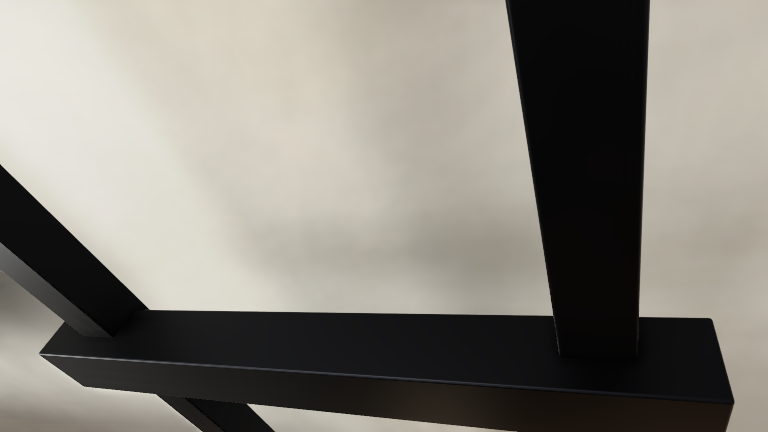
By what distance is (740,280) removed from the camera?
45.4 centimetres

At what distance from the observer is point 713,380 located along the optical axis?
0.795 feet

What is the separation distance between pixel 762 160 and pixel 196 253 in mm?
612

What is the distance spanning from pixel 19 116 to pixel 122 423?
44.17 inches

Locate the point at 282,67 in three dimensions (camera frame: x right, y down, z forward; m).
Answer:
(-0.086, -0.126, 0.408)

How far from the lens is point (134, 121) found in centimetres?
49.6

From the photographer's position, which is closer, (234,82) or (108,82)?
(234,82)

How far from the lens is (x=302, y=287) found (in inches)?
25.25

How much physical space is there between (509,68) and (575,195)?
0.650 feet

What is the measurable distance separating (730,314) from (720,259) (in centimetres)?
8.7

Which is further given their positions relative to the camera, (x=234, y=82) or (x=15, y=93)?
(x=15, y=93)

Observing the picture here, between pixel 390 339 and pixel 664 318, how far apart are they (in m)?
0.16

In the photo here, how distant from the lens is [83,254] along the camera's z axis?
1.291 feet

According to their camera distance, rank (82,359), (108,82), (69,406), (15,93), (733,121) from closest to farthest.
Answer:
(733,121) → (82,359) → (108,82) → (15,93) → (69,406)

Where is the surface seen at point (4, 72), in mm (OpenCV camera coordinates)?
(-386, -146, 491)

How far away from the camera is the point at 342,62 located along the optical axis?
15.42 inches

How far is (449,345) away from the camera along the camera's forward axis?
0.30m

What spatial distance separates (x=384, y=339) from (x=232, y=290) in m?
0.43

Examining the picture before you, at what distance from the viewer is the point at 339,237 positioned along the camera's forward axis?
1.803 feet

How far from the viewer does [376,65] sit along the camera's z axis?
38.6 cm

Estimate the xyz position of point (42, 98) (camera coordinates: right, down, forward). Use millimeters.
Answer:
(-357, -123, 505)

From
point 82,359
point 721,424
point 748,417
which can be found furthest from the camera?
point 748,417

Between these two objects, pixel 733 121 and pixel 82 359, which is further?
pixel 82 359
